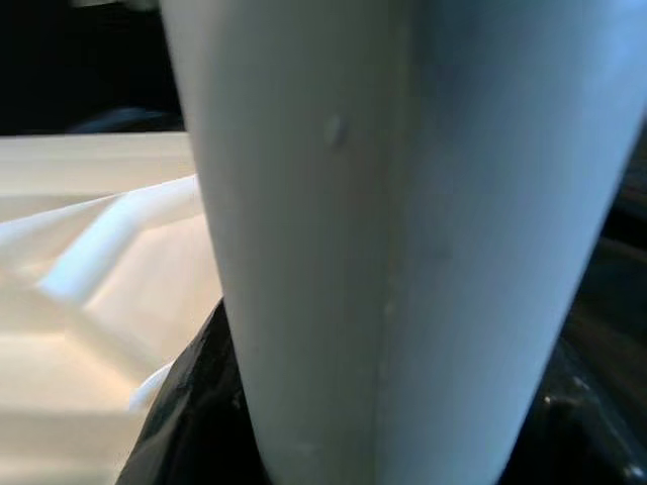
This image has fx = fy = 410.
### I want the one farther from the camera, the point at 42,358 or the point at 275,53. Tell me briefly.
The point at 42,358.

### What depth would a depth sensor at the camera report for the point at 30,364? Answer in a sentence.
The camera is 18.7 centimetres from the point at 30,364.

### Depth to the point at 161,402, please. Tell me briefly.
Estimated at 6.0 centimetres.

